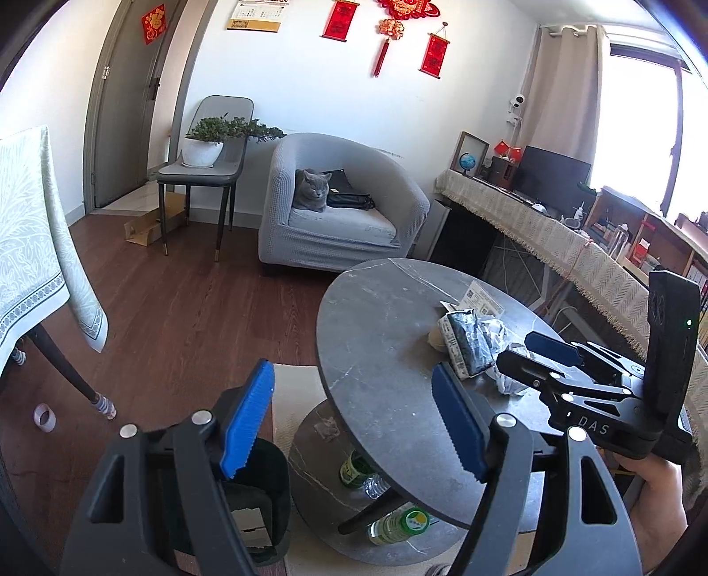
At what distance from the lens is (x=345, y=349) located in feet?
0.87

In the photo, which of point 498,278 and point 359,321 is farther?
point 498,278

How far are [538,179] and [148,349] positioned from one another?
216.3 centimetres

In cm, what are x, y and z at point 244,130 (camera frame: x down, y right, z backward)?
(-81.9, -53.9, -110.9)

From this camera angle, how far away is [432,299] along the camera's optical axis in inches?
15.70

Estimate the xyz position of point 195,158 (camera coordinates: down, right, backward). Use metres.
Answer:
(-0.647, -0.748, -1.029)

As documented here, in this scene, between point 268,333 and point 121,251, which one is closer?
point 268,333

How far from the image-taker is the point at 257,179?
1.46 metres

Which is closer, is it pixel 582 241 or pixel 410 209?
pixel 582 241

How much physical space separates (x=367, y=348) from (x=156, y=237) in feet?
4.94

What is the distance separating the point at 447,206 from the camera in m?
1.58

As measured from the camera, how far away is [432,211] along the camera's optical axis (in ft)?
5.55

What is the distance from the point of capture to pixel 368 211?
1.28 m

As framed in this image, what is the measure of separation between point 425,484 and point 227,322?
3.060 feet

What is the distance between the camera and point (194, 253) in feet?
4.06

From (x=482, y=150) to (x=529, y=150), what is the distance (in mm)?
352

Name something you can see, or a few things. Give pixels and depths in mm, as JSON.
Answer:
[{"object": "bin", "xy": [261, 500], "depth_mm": 472}]

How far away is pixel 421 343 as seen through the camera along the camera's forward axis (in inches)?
11.98
